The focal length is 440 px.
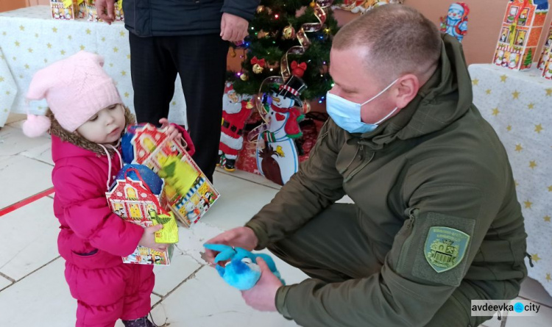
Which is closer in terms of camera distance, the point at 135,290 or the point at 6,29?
the point at 135,290

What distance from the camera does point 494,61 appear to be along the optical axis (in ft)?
6.02

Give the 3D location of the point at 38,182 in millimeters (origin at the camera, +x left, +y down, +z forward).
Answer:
(1312, 106, 2414)

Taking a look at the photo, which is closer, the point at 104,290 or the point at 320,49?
the point at 104,290

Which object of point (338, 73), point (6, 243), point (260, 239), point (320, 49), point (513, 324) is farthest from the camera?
point (320, 49)

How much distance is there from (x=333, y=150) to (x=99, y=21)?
193cm

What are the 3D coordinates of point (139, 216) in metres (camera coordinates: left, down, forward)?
(0.36, 0.14, 1.15)

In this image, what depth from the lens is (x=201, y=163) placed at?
7.19 feet

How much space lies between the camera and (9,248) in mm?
1896

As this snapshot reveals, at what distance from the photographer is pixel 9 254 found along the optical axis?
1856 millimetres

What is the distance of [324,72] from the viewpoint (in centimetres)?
245

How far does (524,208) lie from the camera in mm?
1687

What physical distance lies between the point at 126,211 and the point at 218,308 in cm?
67

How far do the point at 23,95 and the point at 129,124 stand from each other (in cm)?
206

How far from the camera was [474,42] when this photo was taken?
241 cm

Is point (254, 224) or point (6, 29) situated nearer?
point (254, 224)

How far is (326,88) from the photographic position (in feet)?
7.68

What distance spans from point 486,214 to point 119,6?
2495 mm

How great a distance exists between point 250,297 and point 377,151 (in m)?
0.49

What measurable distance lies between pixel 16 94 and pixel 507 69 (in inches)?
112

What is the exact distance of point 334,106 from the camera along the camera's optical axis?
1.12 metres

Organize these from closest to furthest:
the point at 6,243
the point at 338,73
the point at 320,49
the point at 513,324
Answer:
1. the point at 338,73
2. the point at 513,324
3. the point at 6,243
4. the point at 320,49

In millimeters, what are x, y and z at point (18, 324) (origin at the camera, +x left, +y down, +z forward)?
(899, 563, 1526)
